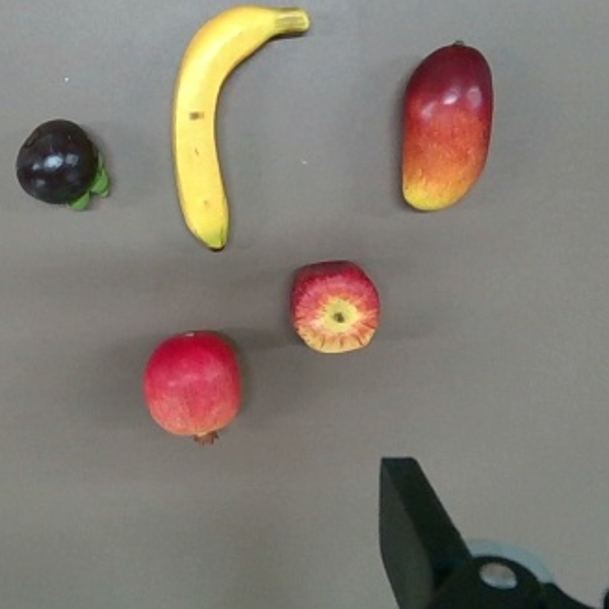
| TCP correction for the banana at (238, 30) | 25 mm to the right, then 156 mm up. |
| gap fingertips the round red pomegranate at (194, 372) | 377 mm. |
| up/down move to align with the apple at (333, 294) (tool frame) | 34 mm down. |
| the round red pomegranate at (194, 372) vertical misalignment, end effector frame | 95 mm down. |
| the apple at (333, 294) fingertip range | 371 mm. |
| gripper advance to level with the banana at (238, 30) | 367 mm. |
